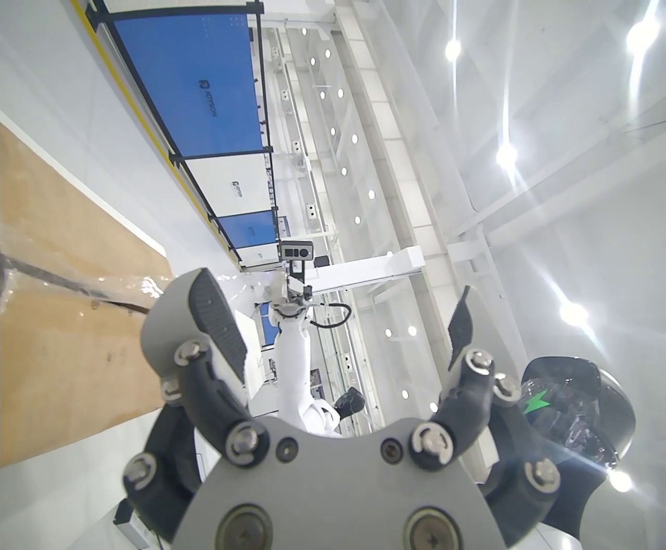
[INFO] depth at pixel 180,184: 117 inches
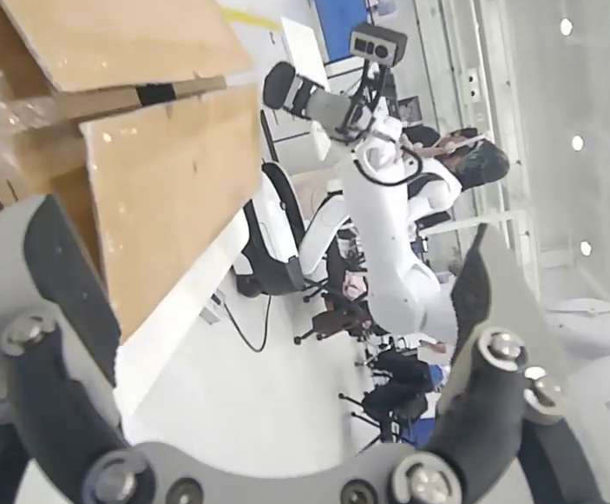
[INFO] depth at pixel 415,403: 184 inches
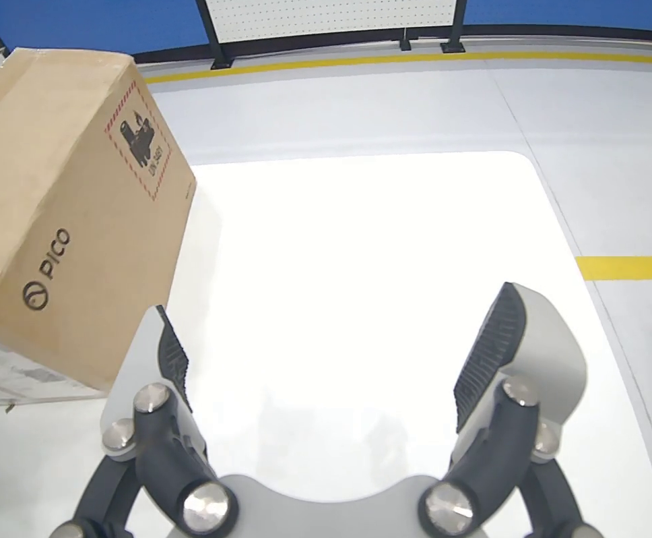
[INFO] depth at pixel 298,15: 78 inches
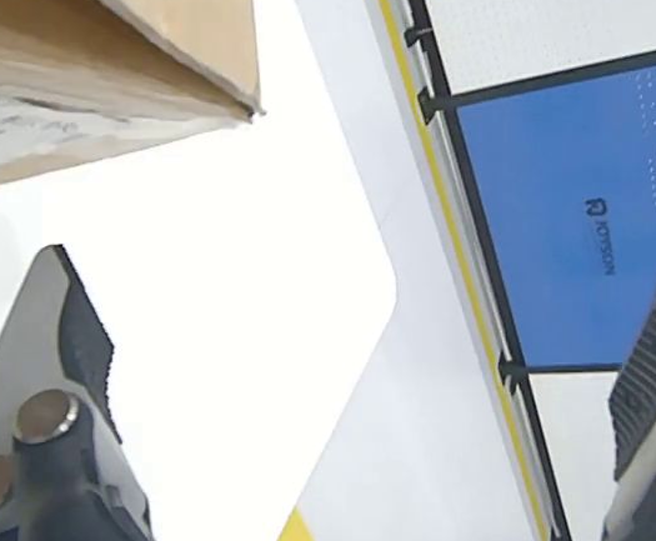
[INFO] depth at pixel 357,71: 77 inches
